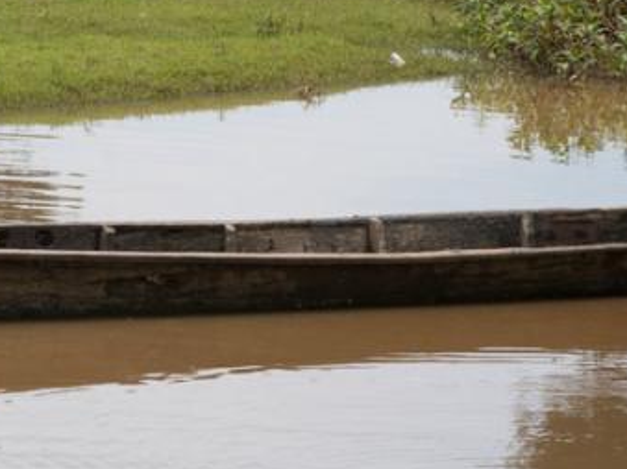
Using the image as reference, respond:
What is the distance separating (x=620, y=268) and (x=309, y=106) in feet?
30.5

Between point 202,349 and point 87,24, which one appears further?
point 87,24

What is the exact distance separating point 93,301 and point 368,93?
11686 mm

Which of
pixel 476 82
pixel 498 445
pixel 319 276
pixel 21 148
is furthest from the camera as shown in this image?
pixel 476 82

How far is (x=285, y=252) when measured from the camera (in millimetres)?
20835

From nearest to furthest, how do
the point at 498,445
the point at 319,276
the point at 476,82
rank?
the point at 498,445 → the point at 319,276 → the point at 476,82

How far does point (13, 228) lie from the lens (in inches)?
783

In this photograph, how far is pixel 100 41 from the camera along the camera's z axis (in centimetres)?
3178

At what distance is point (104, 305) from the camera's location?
19764 millimetres

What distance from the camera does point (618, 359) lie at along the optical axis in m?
19.7

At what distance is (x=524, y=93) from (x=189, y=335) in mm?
11921

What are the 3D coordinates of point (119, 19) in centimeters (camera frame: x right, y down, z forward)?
(-151, -167, 3324)

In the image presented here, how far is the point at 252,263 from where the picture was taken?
19909 mm

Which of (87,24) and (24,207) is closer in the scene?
(24,207)

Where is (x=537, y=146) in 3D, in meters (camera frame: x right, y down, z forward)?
(1.47, -0.58, 28.27)

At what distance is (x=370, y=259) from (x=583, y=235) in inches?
86.1

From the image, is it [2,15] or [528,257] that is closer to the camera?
[528,257]

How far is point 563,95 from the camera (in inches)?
1229

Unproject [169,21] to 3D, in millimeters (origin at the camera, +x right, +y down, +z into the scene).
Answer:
(-1125, -1667, 33375)

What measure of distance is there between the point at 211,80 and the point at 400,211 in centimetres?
611

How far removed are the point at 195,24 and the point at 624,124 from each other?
16.0 feet

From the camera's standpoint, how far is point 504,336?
2023 centimetres

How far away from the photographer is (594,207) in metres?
22.6
